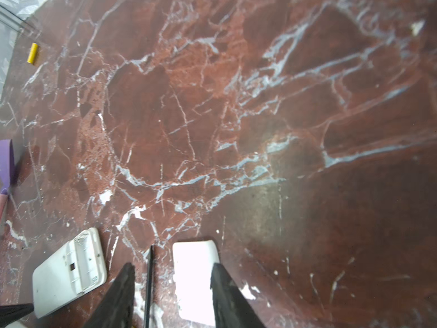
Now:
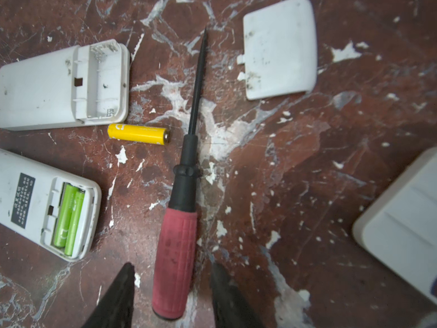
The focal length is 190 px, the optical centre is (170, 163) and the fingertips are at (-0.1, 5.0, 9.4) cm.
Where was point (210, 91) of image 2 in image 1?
[159, 298]
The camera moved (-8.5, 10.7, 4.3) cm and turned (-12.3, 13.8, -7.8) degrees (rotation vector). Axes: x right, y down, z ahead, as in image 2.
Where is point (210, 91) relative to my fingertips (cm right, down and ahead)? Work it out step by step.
Match in image 1: (159, 298)
Lens distortion: small, but non-square pixels can throw off triangulation
Depth by eye ≈ 12.1 cm
Right of the camera ≈ 2.6 cm
Down from the camera ≈ -4.3 cm
Offset = (right, down, depth) - fingertips = (2.6, -4.3, 12.1) - (-0.1, 5.0, 9.4) = (2.7, -9.3, 2.7) cm
Between the fingers? no
